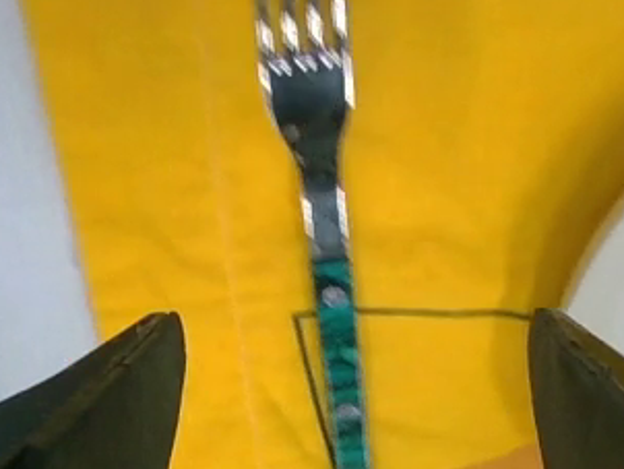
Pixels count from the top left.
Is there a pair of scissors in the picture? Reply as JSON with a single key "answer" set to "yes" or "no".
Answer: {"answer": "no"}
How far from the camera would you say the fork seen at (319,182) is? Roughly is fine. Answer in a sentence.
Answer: Relative to the camera, the fork seen at (319,182) sits at a depth of 9 inches.
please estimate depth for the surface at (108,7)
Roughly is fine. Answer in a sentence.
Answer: Measured from the camera, the surface at (108,7) is 8 inches away.
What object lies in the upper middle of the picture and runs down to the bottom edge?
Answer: A fork with a green handle
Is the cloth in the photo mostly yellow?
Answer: Yes, the cloth is mostly yellow.
